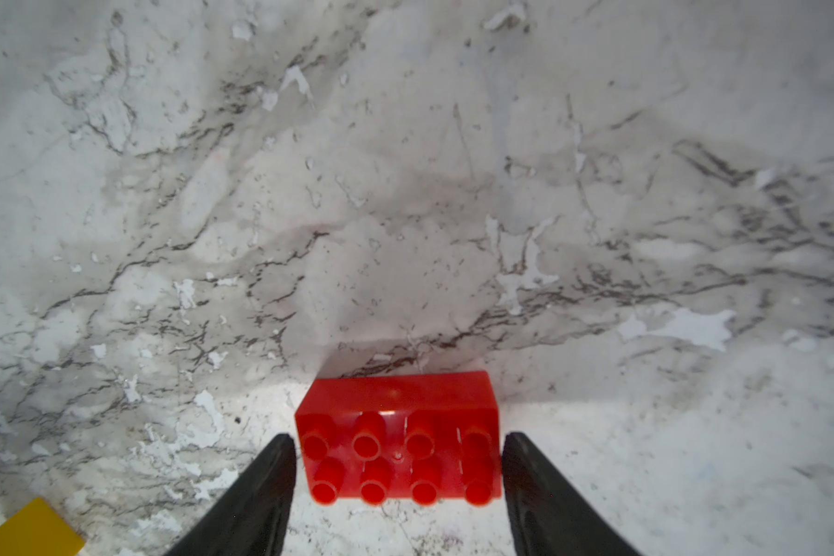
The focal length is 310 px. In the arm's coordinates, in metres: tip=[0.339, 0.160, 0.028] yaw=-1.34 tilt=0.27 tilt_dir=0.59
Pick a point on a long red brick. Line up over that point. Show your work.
Long red brick: at (398, 423)
Where the gripper would land: (392, 453)
Offset right in the picture ≈ 0.001 m
Offset up in the picture ≈ 0.009 m
Picture right, in the arm's axes = (cos(yaw), sin(yaw)) = (cos(-1.34), sin(-1.34)) = (0.229, -0.973)
Picture up, in the arm's axes = (-sin(yaw), cos(yaw)) = (0.973, 0.229)
Move = offset right × picture right + offset up × picture up = 0.001 × (0.229, -0.973) + 0.009 × (0.973, 0.229) = (0.009, 0.001) m
Goal = tip + move = (0.339, 0.160) + (0.009, 0.001) = (0.348, 0.161) m
Distance to move = √(0.009² + 0.001²) = 0.009 m
Lined up already (within 0.02 m)? 0.009 < 0.02, so yes
